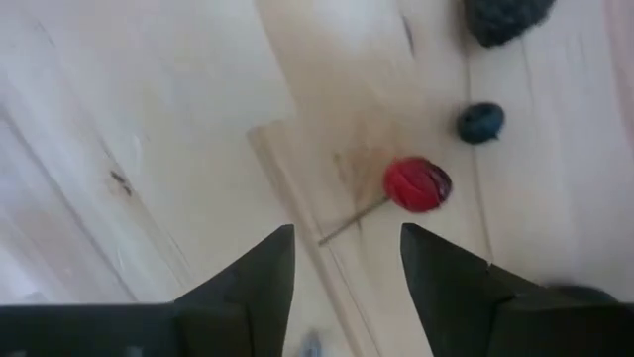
Would the dark berry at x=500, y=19 appear on the right or left if this photo were shown unmirrored?
Answer:
right
If this photo were flipped horizontally, which side would the dark round fruit at x=480, y=120 be on, left or right?
Answer:
left
Splitting the photo down the middle, which half would be safe to throw away if the dark berry is needed, right or left?
Answer:
left
If the items were listed from top to bottom as they appear in the image, would the dark round fruit at x=480, y=120 come after the dark berry?
Answer:
yes
In pixel coordinates with the origin at the top-left and y increasing downward, which has the larger y value: the dark berry or the dark round fruit at x=480, y=120?
Answer:
the dark round fruit
If you covered the right half of this photo with your hand, would most of the dark round fruit at x=480, y=120 still be visible?
Answer:
no
